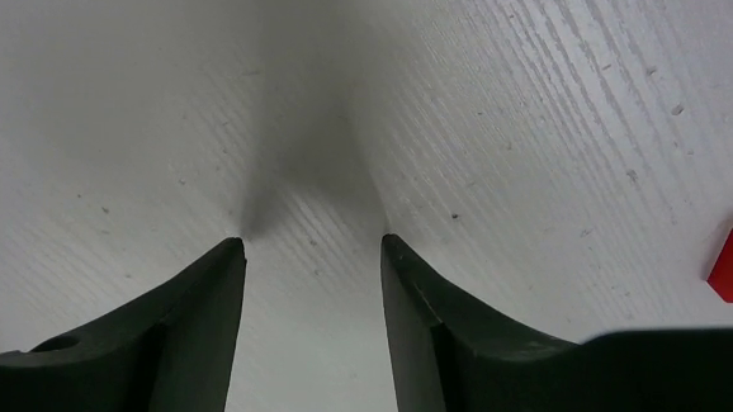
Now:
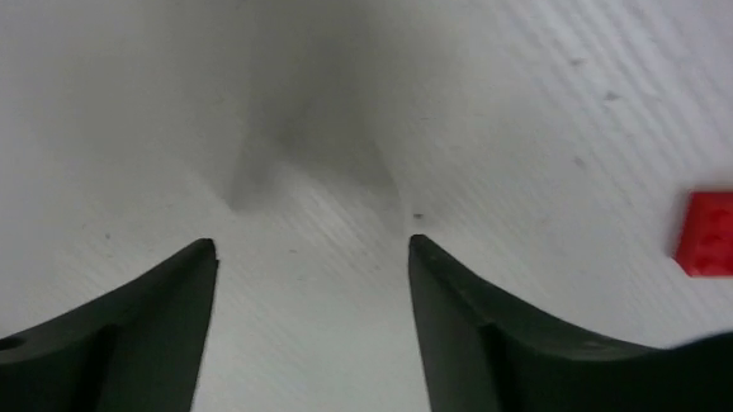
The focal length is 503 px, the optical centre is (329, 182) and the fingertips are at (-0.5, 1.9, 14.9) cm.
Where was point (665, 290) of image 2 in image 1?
[692, 312]
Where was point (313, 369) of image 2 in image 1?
[308, 372]
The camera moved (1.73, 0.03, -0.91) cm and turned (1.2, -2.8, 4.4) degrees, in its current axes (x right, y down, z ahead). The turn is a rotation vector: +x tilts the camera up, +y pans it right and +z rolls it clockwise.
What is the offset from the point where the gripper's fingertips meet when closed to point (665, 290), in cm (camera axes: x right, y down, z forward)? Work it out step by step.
Same point in image 1: (692, 312)
Lens distortion: small
Without the rotation = (692, 312) rotated by (-1.2, 2.8, -4.4) degrees = (743, 298)
Parallax in x = 743 - 665 = 78 px
Pixels from centre = 743 - 329 = 414 px
Depth = (focal length · move right - pixels from centre · move ahead) / parallax = (503 · 1.73 - 414 · (-0.91)) / 78 = (870.19 - (-376.74)) / 78 = 1246.93 / 78 = 16.0 cm
Right of the camera = (x - centre x) · depth / focal length = (665 - 329) · 16.0 / 503 = 10.7 cm
Down from the camera = (y - centre y) · depth / focal length = (290 - 182) · 16.0 / 503 = 3.4 cm
Offset = (right, down, depth) - fingertips = (10.7, 3.4, 16.0) - (-0.5, 1.9, 14.9) = (11.2, 1.5, 1.1) cm
Between the fingers? no
